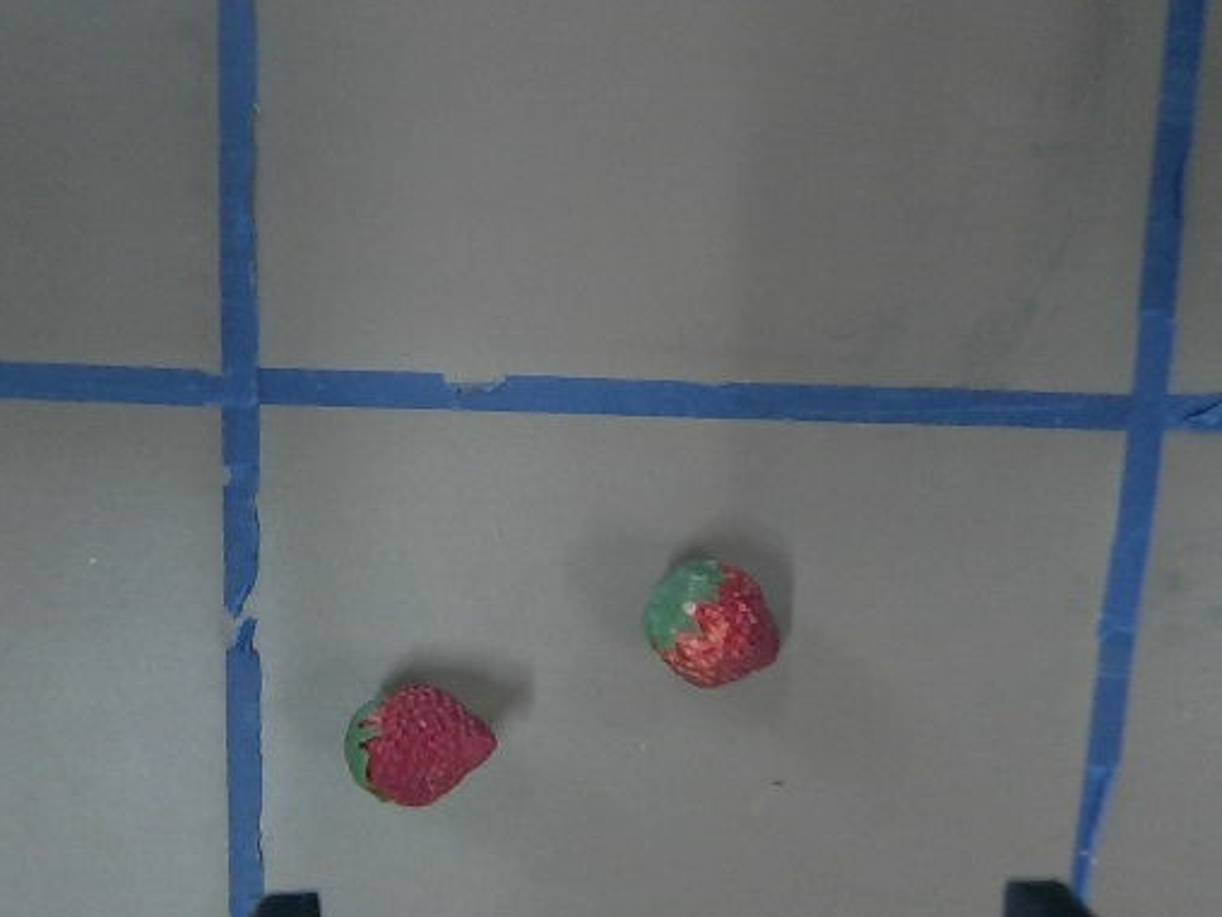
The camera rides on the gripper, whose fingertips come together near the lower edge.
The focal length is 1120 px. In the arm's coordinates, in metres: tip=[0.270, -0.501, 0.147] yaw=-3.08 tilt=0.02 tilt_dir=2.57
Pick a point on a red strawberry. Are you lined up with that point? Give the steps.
Red strawberry: at (414, 742)
Going straight down, the gripper lands at: (612, 659)
Error right in the picture: about -0.052 m
Error up in the picture: about -0.014 m
Picture right, in the arm's axes = (cos(yaw), sin(yaw)) = (cos(-3.08), sin(-3.08)) = (-0.998, -0.062)
Picture up, in the arm's axes = (-sin(yaw), cos(yaw)) = (0.062, -0.998)
Move = error right * picture right + error up * picture up = -0.052 * (-0.998, -0.062) + (-0.014) * (0.062, -0.998) = (0.051, 0.017) m
New position = tip + move = (0.270, -0.501) + (0.051, 0.017) = (0.321, -0.484) m
Distance to move = sqrt(0.051^2 + 0.017^2) = 0.054 m
Lined up (within 0.02 m)? 0.054 >= 0.02, so no
